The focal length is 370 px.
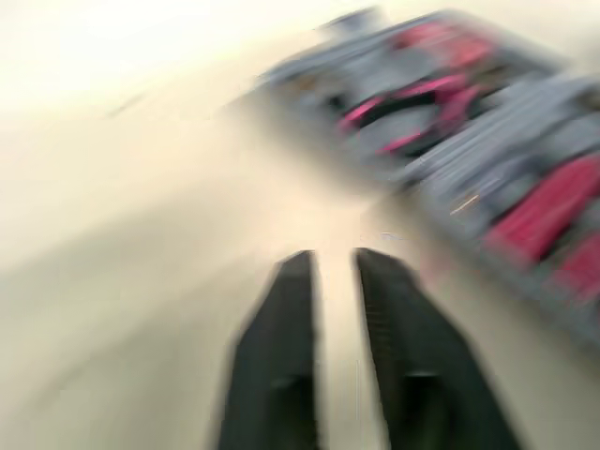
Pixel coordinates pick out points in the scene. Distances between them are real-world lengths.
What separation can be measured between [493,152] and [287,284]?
17.5 centimetres

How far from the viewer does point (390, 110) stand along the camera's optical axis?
0.222 metres

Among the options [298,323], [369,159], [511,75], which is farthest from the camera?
[511,75]

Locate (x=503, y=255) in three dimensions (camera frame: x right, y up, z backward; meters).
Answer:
(0.084, -0.012, -0.154)

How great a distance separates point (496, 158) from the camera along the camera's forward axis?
20.1 cm

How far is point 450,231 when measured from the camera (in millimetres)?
171

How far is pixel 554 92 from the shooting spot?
0.243 m

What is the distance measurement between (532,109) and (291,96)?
0.501 feet

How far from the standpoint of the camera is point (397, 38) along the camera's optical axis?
0.288m

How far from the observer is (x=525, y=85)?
9.79 inches

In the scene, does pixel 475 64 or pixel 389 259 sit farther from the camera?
pixel 475 64

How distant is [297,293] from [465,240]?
0.383 feet

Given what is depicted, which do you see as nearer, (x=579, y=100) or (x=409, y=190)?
(x=409, y=190)

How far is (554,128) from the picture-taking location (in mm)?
218

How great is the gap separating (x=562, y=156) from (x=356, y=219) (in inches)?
4.75

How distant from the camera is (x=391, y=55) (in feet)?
0.895

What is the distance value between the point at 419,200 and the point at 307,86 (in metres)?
0.117

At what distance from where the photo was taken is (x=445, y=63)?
26.2cm

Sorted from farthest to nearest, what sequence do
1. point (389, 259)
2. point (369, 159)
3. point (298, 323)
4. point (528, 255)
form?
point (369, 159)
point (528, 255)
point (389, 259)
point (298, 323)

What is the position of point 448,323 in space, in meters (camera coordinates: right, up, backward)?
(0.027, -0.018, -0.068)

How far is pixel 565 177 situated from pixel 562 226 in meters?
0.036

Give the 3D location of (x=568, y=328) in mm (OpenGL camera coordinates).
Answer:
(101, -39, -139)

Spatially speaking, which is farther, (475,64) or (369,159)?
(475,64)
